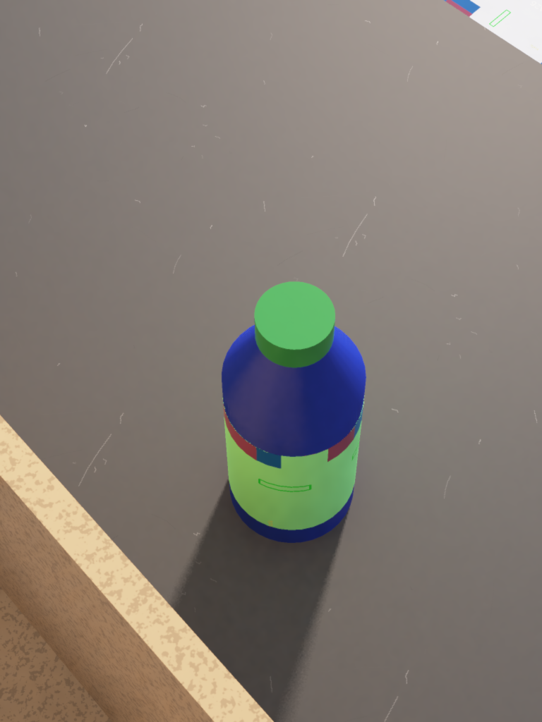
* **camera-to-bottle at [293, 416] distance (cm):** 51
* **distant one of the spot at [63, 537], the spot at [229, 356]:** spot at [229, 356]
* **depth of the spot at [10, 349] (cm):** 66
* **true distance the spot at [229, 356] to the bottle at [293, 416] (cm):** 4
